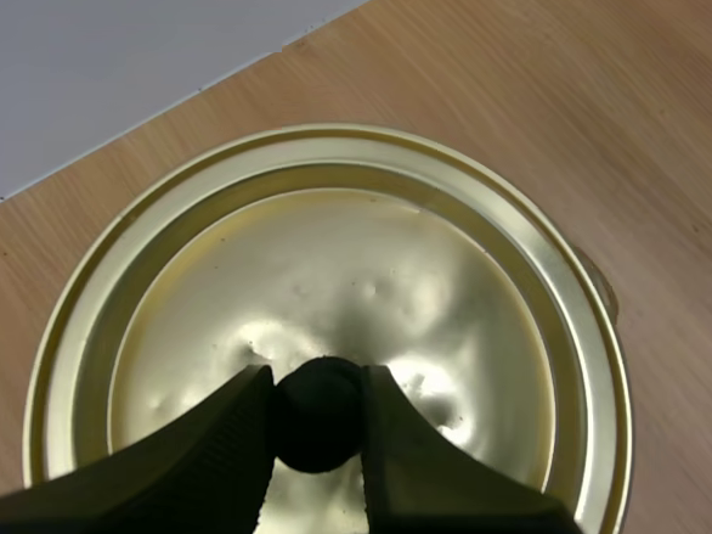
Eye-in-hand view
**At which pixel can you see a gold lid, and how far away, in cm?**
[335, 241], 15.6 cm

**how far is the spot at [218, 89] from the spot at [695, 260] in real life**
31.0 cm

